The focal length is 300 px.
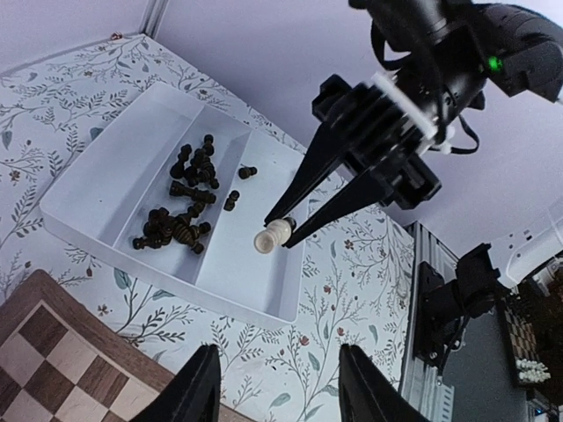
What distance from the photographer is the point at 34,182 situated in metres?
0.24

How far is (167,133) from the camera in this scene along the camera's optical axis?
38.1 centimetres

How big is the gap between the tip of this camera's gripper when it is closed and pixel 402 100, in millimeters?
102

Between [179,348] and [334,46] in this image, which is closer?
[179,348]

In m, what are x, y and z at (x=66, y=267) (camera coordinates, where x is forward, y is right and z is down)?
(0.221, -0.192, 0.055)

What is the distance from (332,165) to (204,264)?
0.18 meters

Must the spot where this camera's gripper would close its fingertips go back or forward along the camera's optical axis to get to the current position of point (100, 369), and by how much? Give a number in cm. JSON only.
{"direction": "forward", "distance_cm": 7.8}

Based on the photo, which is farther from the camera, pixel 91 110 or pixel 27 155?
pixel 91 110

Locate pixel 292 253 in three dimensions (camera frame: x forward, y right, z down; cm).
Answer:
(35.4, 1.6, 5.6)

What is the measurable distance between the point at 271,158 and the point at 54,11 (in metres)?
0.44

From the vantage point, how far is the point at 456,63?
169mm

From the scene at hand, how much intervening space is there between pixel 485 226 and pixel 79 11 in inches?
36.01

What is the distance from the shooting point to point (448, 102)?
176 mm

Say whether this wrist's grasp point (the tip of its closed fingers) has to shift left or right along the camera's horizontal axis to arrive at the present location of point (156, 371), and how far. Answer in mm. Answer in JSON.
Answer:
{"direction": "left", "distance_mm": 95}

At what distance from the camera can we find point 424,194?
17.5 cm

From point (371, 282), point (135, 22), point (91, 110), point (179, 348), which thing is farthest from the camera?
point (135, 22)

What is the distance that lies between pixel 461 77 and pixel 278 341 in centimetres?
29.1

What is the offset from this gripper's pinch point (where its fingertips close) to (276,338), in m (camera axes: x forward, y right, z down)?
(0.199, -0.003, 0.085)

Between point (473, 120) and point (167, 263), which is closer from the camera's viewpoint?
point (167, 263)

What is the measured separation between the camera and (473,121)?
0.46 meters

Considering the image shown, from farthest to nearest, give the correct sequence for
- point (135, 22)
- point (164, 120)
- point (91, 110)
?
point (135, 22)
point (164, 120)
point (91, 110)

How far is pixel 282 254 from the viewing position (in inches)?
14.23

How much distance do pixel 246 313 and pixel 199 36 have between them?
542mm

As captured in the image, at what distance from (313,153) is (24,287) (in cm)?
24.2

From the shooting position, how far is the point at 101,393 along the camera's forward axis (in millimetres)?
162

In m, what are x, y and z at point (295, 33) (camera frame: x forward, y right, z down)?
(0.476, 0.029, -0.308)

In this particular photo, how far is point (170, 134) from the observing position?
382 mm
